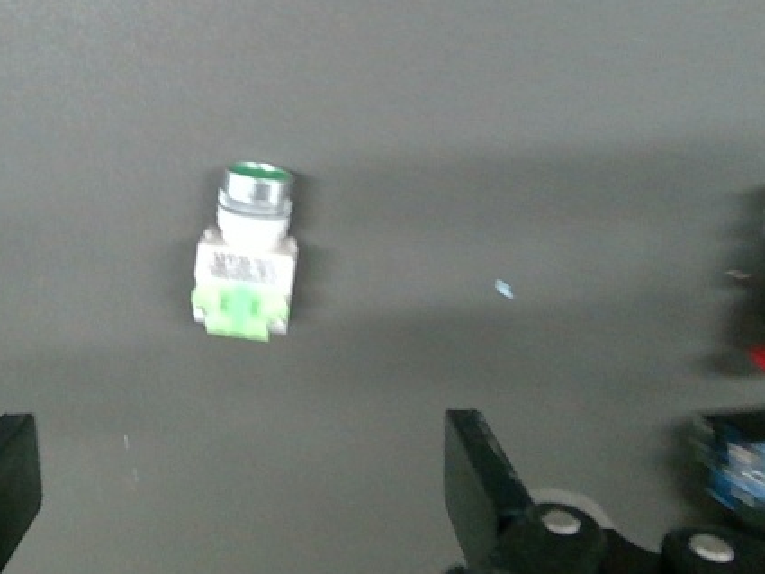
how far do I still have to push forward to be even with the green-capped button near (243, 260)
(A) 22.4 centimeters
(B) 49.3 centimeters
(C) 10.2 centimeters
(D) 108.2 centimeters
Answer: C
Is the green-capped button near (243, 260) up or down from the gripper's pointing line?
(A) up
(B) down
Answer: A
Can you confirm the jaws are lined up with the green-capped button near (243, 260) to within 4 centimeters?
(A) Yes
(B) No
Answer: A
